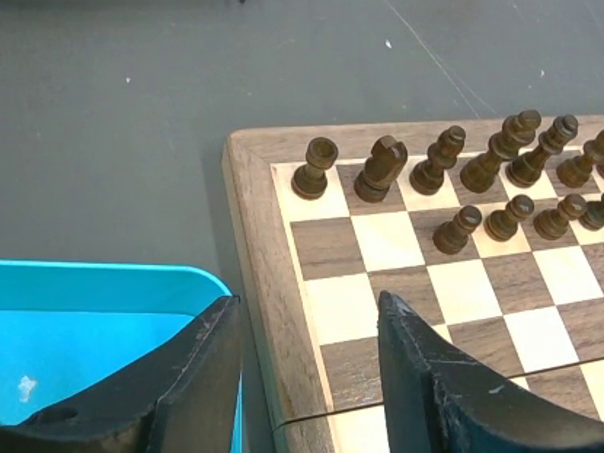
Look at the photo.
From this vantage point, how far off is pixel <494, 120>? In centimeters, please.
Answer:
about 32.9 cm
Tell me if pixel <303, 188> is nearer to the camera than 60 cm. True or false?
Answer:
true
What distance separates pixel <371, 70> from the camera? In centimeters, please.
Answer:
about 36.1 cm
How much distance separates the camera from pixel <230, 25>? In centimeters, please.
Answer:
about 35.2 cm
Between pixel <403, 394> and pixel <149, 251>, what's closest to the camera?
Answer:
pixel <403, 394>
